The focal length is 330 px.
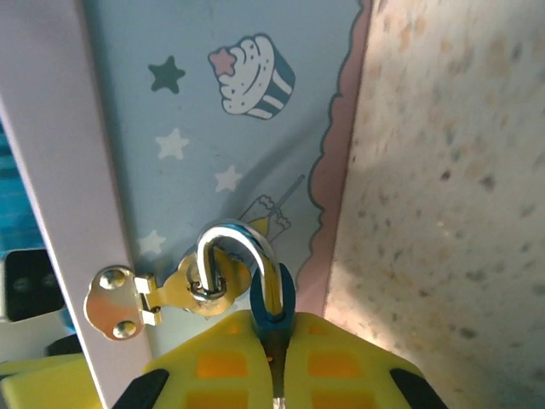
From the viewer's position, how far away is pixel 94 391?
0.424 ft

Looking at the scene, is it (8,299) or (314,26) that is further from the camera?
(8,299)

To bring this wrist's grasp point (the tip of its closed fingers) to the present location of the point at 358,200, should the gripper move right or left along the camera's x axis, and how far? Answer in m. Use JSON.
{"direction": "right", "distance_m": 0.021}

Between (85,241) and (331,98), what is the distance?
0.214ft

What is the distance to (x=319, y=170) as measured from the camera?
0.09m

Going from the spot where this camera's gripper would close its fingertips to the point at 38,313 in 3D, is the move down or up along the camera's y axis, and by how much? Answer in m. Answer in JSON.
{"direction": "down", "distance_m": 0.031}

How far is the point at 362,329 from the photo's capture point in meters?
0.10

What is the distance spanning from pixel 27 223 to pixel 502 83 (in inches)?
30.47

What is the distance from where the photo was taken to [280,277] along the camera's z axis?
73mm

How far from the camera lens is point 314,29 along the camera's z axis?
69 millimetres

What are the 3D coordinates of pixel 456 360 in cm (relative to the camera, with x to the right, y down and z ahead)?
(3.9, 3.2, 7.0)

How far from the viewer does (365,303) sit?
0.316ft

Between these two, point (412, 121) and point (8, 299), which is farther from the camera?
point (8, 299)

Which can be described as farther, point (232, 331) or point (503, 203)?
point (232, 331)

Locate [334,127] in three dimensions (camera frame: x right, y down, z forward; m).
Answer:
(0.015, -0.020, 0.082)

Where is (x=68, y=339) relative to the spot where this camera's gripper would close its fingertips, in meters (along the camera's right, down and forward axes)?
(-0.134, 0.051, 0.121)

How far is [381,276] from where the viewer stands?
8.7 cm

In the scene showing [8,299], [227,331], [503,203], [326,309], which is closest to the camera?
[503,203]

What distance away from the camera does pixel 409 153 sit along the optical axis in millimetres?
69

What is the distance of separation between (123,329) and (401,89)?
3.46 inches

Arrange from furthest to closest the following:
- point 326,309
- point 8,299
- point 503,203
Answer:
point 8,299, point 326,309, point 503,203

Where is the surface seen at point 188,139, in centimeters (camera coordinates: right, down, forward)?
(-1.8, -1.5, 7.2)

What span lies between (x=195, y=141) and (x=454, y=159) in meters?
0.05

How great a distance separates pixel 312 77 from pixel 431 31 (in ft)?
0.08

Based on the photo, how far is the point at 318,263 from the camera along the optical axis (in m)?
0.10

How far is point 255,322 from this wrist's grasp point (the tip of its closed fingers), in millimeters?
18

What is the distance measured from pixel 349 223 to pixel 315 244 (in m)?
0.01
